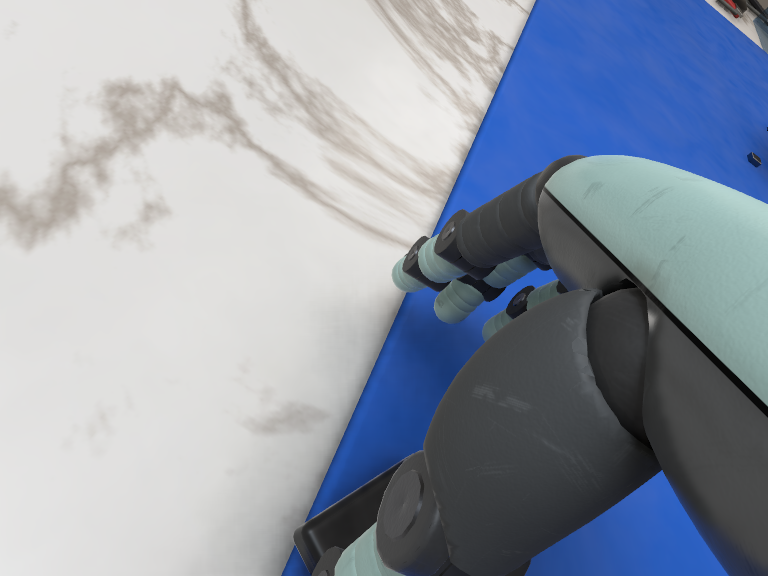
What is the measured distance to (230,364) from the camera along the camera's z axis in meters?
0.191

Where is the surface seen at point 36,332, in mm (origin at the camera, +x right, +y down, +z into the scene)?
(-104, 13, 166)

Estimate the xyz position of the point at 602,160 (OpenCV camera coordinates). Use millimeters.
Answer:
(42, -25, 107)

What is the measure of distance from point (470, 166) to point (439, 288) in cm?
14.3

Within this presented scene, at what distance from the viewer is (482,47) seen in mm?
416

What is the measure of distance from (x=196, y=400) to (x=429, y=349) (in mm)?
93

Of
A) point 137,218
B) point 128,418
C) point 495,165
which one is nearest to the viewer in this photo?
point 128,418

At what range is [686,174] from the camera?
91 mm

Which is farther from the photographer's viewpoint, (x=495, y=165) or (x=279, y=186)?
(x=495, y=165)

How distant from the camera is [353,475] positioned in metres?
0.182

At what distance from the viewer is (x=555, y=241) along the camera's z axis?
101 mm

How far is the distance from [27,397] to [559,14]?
1.719ft

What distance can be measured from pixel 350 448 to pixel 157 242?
0.332 feet

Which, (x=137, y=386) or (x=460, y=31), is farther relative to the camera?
(x=460, y=31)

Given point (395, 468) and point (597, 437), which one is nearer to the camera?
point (597, 437)

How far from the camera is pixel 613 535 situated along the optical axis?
0.222m

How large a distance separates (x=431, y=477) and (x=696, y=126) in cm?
56.3

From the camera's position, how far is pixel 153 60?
247mm

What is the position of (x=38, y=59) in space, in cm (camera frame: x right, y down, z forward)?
(-13.6, -9.0, 21.8)

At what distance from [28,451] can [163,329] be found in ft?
0.170

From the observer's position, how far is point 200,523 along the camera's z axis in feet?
0.528

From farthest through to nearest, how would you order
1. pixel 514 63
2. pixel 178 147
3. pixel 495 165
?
1. pixel 514 63
2. pixel 495 165
3. pixel 178 147

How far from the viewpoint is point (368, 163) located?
0.282 m
